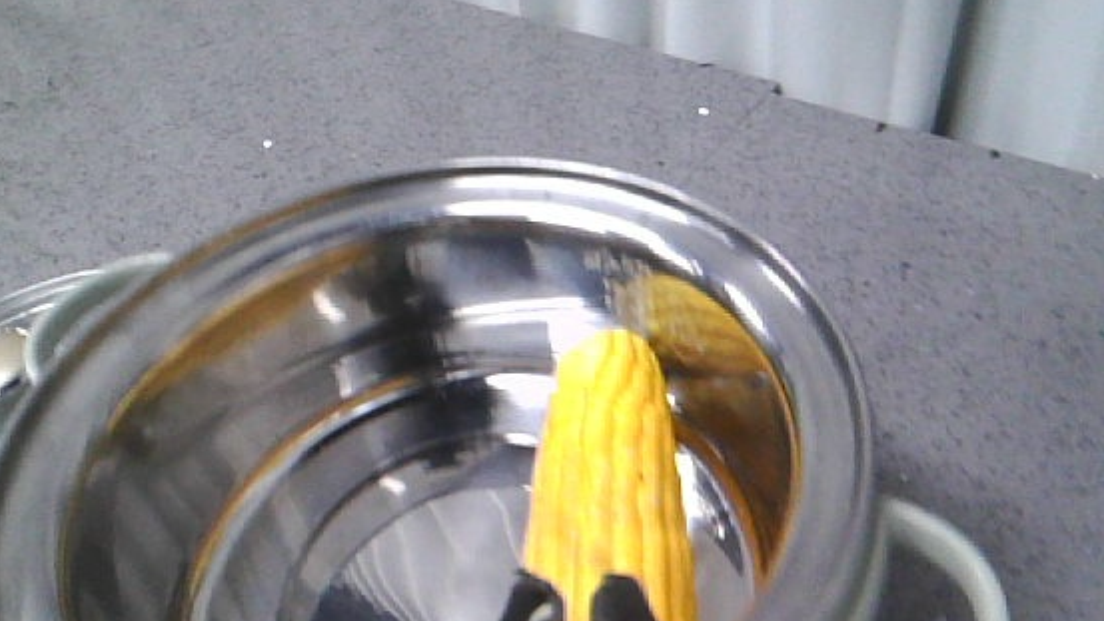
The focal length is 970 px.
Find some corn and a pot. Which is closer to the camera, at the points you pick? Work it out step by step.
Corn: pixel (605, 518), depth ≈ 26.2 cm
Pot: pixel (250, 522), depth ≈ 33.2 cm
Comparison: 26.2 < 33.2
Closer: corn
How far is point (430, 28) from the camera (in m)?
0.68
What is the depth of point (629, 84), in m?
0.61
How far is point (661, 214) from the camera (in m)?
0.31
